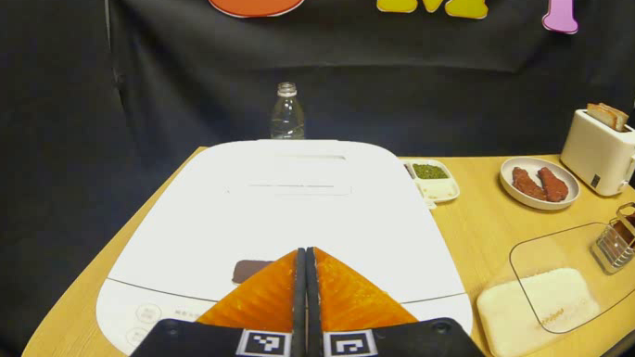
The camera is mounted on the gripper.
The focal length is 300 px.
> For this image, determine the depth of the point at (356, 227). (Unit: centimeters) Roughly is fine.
around 22 cm
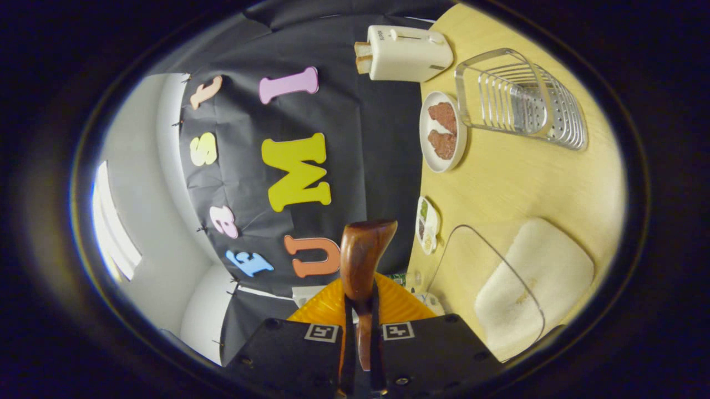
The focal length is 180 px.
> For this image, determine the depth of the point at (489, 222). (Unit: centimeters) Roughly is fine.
around 24 cm
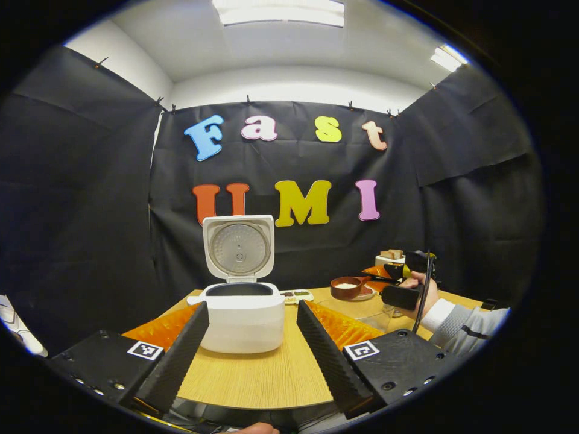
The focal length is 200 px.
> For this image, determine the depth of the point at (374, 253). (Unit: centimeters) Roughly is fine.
around 110 cm
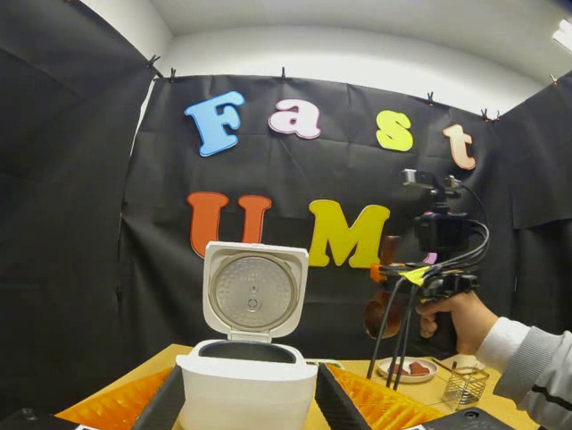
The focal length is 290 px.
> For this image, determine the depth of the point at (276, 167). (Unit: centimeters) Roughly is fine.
around 108 cm
